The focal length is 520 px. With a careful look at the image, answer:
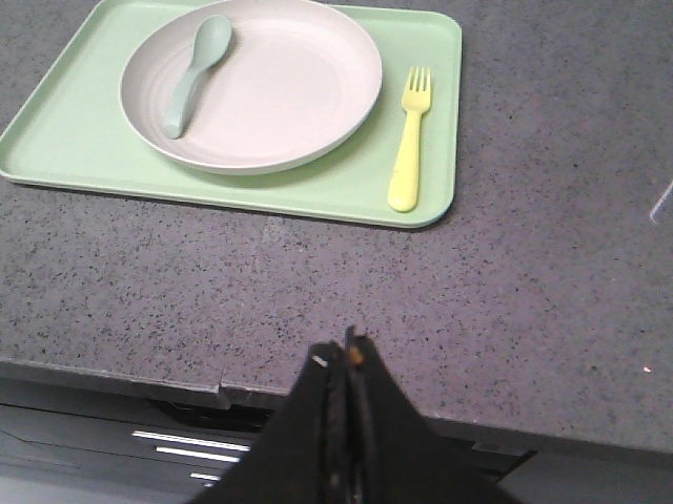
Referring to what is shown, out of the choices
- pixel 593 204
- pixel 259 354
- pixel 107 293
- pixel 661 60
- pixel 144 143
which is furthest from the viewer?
pixel 661 60

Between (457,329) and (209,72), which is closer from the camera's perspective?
(457,329)

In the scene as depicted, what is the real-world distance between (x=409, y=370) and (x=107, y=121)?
0.337 meters

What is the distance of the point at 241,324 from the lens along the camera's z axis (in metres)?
0.348

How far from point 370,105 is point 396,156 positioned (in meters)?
0.048

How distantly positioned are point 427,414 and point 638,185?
0.248m

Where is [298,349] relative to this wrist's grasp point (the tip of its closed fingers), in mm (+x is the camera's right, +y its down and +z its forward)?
(-26, 39, 220)

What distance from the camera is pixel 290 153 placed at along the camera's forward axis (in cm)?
43.1

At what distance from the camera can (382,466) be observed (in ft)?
0.224

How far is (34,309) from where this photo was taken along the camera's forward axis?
359 mm

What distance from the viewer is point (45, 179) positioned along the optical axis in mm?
419

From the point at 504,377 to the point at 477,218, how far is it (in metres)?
0.122

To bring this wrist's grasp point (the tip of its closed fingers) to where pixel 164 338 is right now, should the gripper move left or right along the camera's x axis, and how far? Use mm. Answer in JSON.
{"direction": "left", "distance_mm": 114}

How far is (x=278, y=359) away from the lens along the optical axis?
33.3 cm

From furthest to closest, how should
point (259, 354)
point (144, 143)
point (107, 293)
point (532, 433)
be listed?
point (144, 143)
point (107, 293)
point (259, 354)
point (532, 433)

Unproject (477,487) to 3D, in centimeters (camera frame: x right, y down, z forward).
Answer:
(1.7, 3.0, 6.3)

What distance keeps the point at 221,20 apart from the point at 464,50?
237mm

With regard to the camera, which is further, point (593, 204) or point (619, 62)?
point (619, 62)

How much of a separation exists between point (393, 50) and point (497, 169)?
16.9 cm

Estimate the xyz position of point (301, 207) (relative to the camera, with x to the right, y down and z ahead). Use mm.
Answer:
(-25, -25, 401)

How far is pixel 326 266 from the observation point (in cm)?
37.2

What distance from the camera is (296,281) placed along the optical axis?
365mm

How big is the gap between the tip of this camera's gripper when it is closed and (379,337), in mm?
227

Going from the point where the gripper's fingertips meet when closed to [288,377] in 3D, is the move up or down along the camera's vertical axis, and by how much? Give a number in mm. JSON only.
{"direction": "down", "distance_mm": 55}

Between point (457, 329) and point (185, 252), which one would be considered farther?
point (185, 252)

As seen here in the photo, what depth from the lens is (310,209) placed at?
1.279 feet

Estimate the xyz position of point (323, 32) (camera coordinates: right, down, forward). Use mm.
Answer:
(-10, -205, 513)
